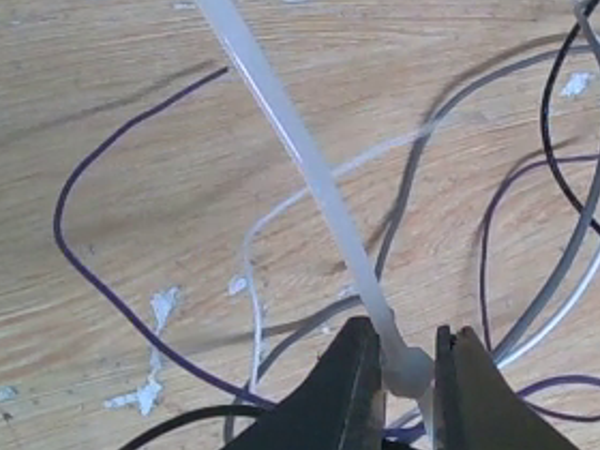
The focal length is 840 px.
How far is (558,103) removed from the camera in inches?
12.86

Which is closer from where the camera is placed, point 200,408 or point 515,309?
point 200,408

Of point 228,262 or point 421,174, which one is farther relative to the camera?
point 421,174

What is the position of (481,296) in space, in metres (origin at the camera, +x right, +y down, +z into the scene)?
(0.067, 0.027, 0.306)

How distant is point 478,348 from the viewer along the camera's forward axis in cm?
12.5

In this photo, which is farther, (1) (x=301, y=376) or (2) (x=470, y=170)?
(2) (x=470, y=170)

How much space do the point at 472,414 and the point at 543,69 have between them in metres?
0.26

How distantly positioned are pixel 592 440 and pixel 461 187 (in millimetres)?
112

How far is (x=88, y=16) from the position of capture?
276 mm

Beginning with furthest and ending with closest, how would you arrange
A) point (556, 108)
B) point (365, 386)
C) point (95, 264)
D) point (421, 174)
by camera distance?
point (556, 108) → point (421, 174) → point (95, 264) → point (365, 386)

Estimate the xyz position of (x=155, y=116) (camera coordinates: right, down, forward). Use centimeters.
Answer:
(-4.5, -3.5, 27.8)

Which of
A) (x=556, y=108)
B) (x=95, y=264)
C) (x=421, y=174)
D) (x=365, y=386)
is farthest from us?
(x=556, y=108)

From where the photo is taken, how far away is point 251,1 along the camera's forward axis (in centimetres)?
29.3

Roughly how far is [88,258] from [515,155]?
160 millimetres

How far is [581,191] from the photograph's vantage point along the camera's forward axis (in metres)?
0.33

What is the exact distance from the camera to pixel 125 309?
0.27 metres

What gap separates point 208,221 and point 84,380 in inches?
2.44

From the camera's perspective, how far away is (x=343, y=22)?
0.30m

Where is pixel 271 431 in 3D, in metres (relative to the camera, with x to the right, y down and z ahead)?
(-0.003, 0.023, 0.095)

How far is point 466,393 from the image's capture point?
0.10 metres

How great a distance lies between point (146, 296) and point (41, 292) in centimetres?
3.1

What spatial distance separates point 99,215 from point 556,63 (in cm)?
18.4

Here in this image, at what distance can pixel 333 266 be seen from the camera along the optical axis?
29.0cm
